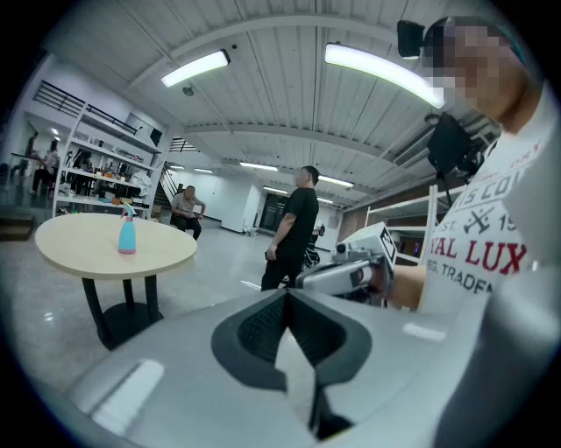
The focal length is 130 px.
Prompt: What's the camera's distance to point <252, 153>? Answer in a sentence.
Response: The depth of point <252, 153> is 3.84 meters.

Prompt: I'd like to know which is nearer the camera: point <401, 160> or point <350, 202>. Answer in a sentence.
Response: Weighing point <401, 160> against point <350, 202> for camera distance, the nearer is point <401, 160>.

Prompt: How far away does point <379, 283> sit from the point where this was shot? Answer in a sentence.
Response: Point <379, 283> lies at roughly 0.16 meters from the camera.

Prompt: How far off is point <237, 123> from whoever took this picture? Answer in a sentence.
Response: The distance from the camera to point <237, 123> is 2.47 meters.

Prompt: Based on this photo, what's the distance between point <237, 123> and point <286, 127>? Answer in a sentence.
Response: The straight-line distance between point <237, 123> and point <286, 127> is 1.12 meters.

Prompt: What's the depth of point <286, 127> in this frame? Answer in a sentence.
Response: The z-distance from the camera to point <286, 127> is 2.33 meters.

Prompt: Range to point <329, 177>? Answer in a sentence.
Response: The camera depth at point <329, 177> is 3.38 meters.

